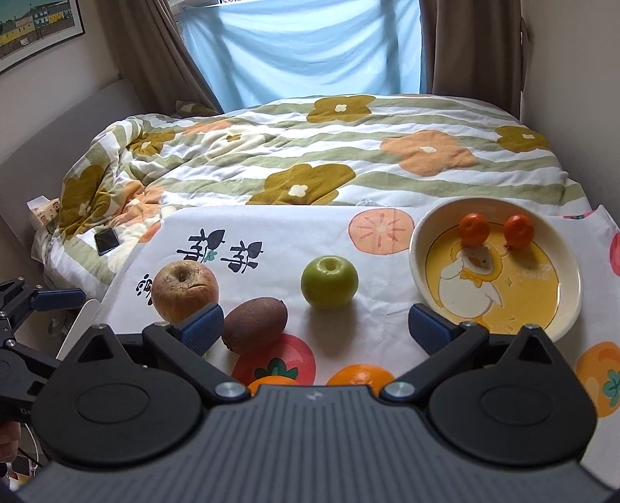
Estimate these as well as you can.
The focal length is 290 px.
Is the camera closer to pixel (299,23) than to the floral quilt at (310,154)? no
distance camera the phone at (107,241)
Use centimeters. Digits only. 75.8
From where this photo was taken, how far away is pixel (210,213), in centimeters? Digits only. 43.1
